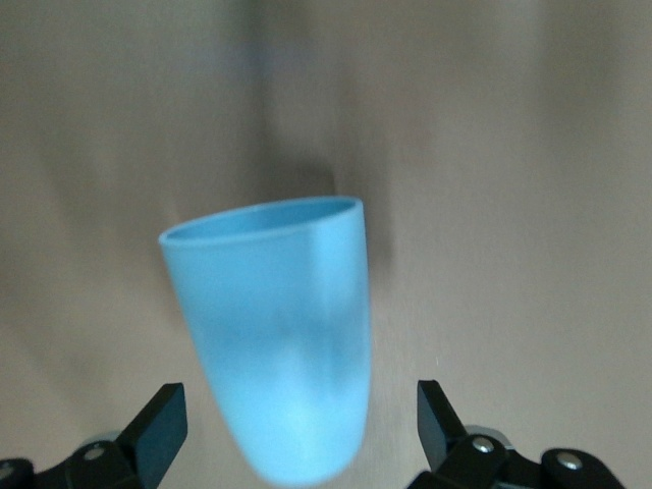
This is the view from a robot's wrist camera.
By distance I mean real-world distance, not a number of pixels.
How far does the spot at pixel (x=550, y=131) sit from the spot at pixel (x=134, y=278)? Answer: Close to 22.2 centimeters.
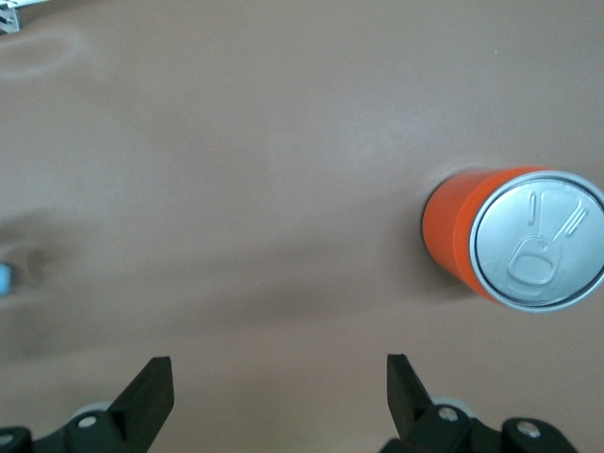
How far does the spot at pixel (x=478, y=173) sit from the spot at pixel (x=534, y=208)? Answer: Close to 12.1 centimeters.
